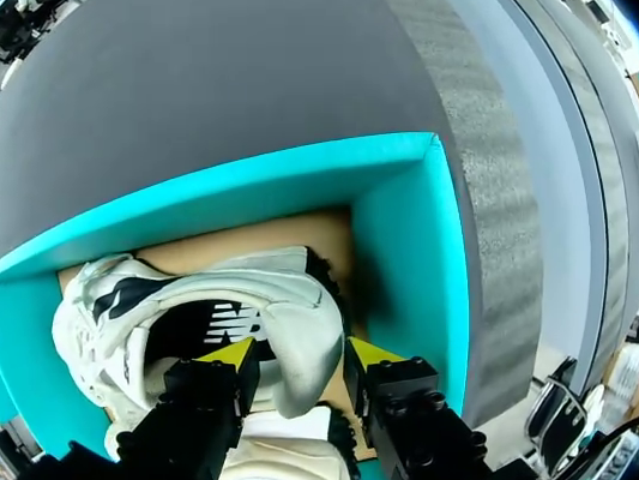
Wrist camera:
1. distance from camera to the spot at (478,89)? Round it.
22 cm
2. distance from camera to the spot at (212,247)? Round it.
20 cm
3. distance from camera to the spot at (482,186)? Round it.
22 cm
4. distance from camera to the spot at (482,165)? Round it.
22 cm
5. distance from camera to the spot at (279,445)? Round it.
15 cm
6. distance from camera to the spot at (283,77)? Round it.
20 cm
